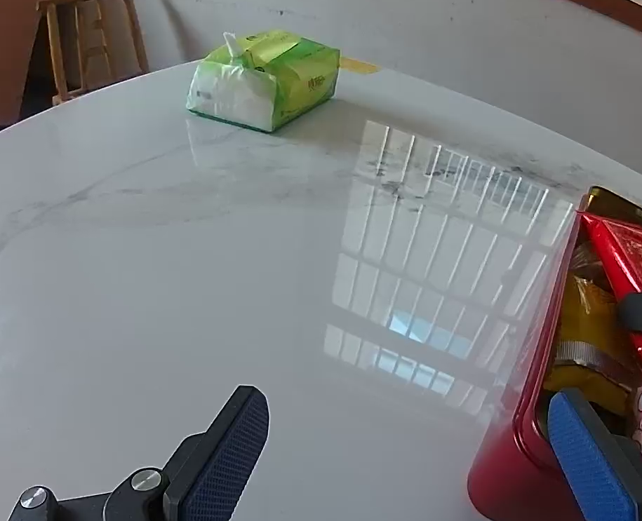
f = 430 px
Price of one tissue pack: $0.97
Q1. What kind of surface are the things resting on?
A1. A shiny white marble-look tabletop

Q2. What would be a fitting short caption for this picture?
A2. Gripper over a glossy white table

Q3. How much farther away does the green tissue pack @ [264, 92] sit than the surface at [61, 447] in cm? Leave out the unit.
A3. 20.6

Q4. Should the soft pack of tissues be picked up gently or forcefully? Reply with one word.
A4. Gently

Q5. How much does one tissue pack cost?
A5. One tissue pack costs $0.97.

